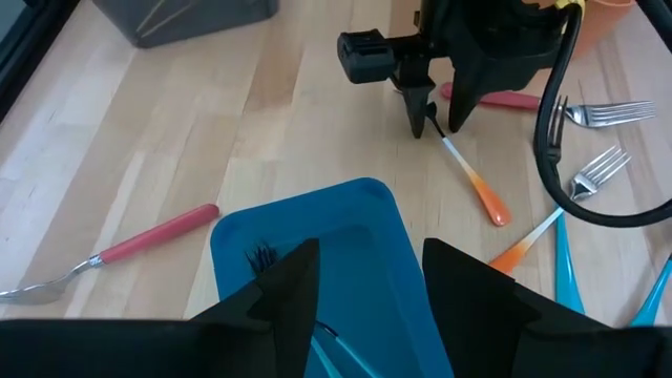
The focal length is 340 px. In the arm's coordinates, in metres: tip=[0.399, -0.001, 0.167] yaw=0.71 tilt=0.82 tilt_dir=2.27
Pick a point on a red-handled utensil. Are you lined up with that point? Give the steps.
Red-handled utensil: at (38, 294)
Where the gripper would land if lowered straight down: (351, 318)
Offset right in the picture ≈ -0.252 m
Offset up in the picture ≈ 0.018 m
Picture right, in the arm's axes = (cos(yaw), sin(yaw)) = (cos(0.71), sin(0.71)) = (0.758, 0.652)
Picture up, in the arm's axes = (-sin(yaw), cos(yaw)) = (-0.652, 0.758)
Move = offset right × picture right + offset up × picture up = -0.252 × (0.758, 0.652) + 0.018 × (-0.652, 0.758) = (-0.203, -0.151) m
New position = tip + move = (0.399, -0.001) + (-0.203, -0.151) = (0.196, -0.152) m
Distance to move = √((-0.203)² + (-0.151)²) = 0.253 m
Lined up (within 0.02 m)? 0.253 ≥ 0.02, so no
